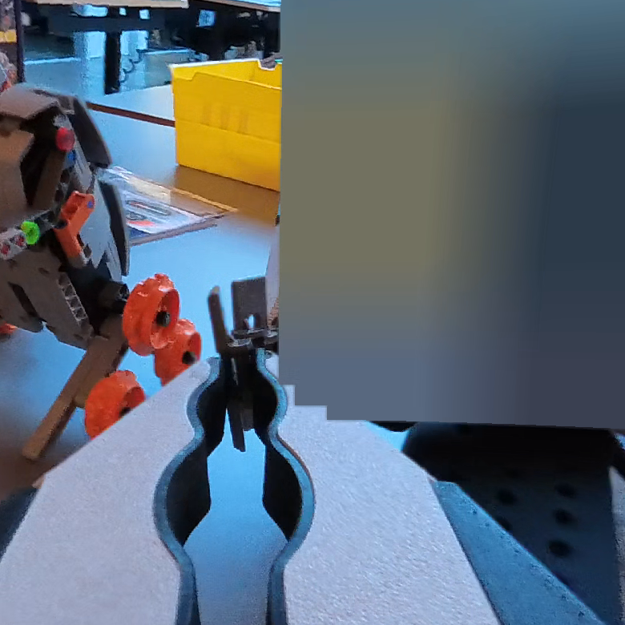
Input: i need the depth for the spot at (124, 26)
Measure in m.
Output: Roughly 3.09 meters.
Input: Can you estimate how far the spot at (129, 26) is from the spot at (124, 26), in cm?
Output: About 4 centimeters apart.
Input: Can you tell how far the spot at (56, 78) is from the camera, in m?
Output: It's 4.45 meters away.
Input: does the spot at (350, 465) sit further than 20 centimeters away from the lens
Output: No.
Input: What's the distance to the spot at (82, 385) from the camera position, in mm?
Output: Around 297 millimeters.
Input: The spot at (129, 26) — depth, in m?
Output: I'd estimate 3.13 meters.
